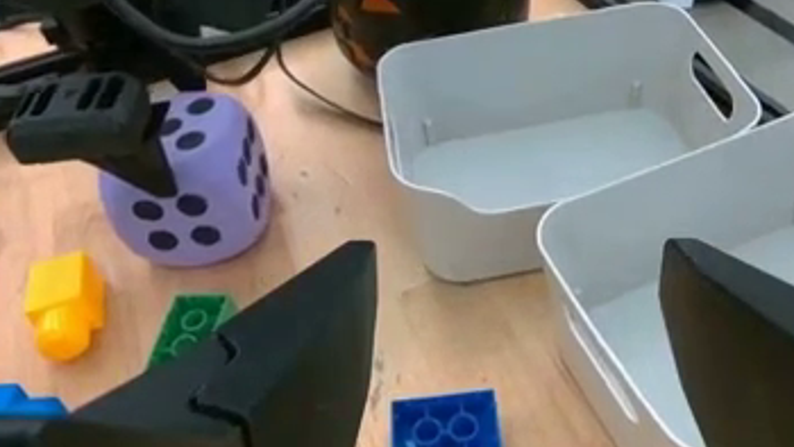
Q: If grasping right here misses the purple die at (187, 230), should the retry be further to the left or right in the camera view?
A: left
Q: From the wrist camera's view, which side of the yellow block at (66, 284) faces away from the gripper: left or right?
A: left
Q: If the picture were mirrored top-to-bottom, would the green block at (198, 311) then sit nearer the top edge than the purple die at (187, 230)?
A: yes
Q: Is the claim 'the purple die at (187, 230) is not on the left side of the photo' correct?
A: no
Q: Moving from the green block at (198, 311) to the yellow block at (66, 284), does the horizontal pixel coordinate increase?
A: no
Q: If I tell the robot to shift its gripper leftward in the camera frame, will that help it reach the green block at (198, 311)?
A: yes
